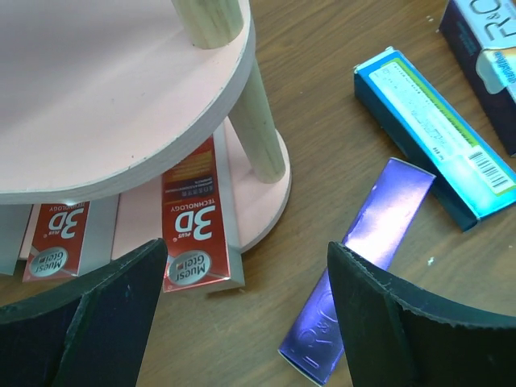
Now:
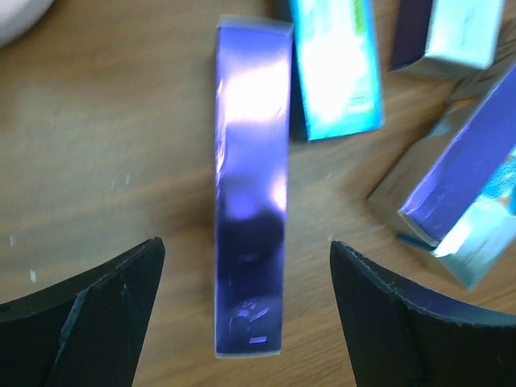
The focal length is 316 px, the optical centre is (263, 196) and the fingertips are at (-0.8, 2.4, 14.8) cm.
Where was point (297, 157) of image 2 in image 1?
[475, 241]
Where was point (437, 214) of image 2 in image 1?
out of view
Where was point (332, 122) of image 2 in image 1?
[489, 201]
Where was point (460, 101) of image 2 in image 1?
out of view
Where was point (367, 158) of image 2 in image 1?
out of view
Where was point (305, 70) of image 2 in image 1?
[450, 179]
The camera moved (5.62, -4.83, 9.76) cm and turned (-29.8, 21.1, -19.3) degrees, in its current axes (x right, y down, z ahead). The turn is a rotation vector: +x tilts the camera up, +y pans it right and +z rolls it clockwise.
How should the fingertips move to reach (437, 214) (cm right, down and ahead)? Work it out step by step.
In image 1: out of view, so can't triangulate
Depth: about 19.9 cm
Right of the camera = (x - centre x) * depth / focal length = (437 - 263) * 19.9 / 316 = 11.0 cm
Down from the camera = (y - centre y) * depth / focal length = (214 - 196) * 19.9 / 316 = 1.1 cm
From the fingertips = (right, down, depth) - fingertips = (11.0, 1.1, 19.9) - (-0.8, 2.4, 14.8) = (11.8, -1.3, 5.1) cm
If I closed now, would that point be between the fingertips? no
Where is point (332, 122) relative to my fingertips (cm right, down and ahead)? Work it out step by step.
In image 1: (489, 201)
Lens distortion: small, but there's too little parallax to triangulate reliably
Depth: about 18.7 cm
Right of the camera = (x - centre x) * depth / focal length = (332 - 263) * 18.7 / 316 = 4.1 cm
Down from the camera = (y - centre y) * depth / focal length = (122 - 196) * 18.7 / 316 = -4.4 cm
From the fingertips = (right, down, depth) - fingertips = (4.1, -4.4, 18.7) - (-0.8, 2.4, 14.8) = (4.9, -6.8, 3.9) cm
If I closed now, would that point be between the fingertips? no
